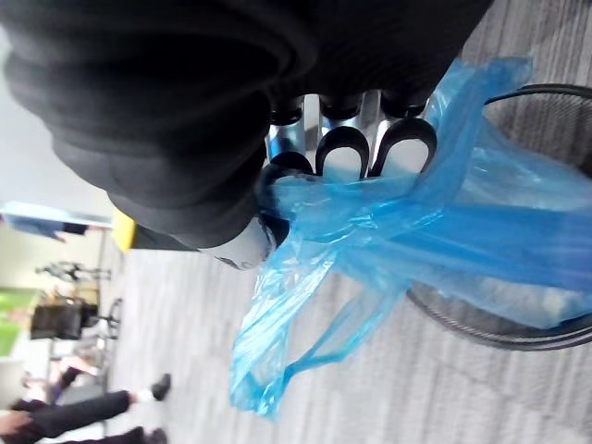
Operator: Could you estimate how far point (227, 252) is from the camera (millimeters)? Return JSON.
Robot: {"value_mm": 93}
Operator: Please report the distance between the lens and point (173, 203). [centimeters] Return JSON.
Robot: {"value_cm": 6.1}
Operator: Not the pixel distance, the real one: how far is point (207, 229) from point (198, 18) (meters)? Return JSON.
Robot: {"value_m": 0.046}
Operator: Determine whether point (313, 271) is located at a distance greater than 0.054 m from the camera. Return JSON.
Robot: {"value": true}
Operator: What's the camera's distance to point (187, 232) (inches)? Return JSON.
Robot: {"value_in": 2.8}
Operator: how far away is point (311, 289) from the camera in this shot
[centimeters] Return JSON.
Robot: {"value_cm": 14.3}
